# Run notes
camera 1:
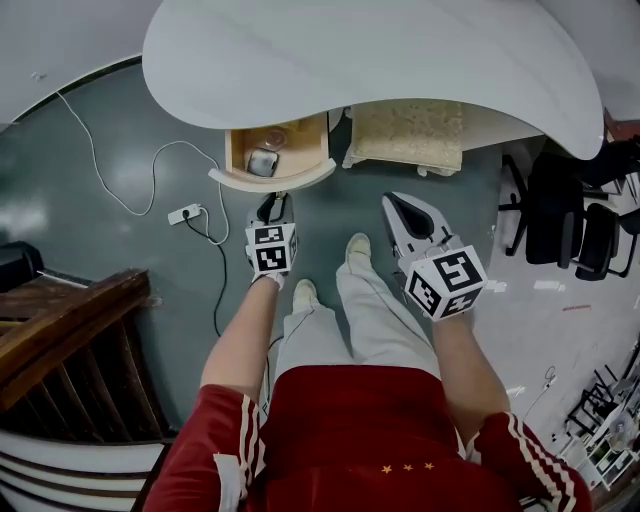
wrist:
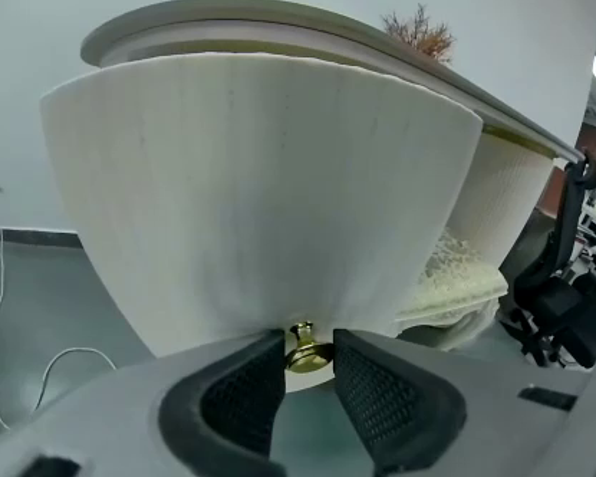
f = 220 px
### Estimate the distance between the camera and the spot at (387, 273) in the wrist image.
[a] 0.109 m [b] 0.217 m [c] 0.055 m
a

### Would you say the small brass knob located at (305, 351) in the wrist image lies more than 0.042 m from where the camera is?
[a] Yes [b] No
a

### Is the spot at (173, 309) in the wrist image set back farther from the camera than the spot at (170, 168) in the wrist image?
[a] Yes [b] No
a

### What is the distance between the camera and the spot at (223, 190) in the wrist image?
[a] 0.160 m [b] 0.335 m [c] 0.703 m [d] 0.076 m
d

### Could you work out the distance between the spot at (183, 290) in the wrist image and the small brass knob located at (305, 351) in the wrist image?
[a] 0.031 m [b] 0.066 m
b

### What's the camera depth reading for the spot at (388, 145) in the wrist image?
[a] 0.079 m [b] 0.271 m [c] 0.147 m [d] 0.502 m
a

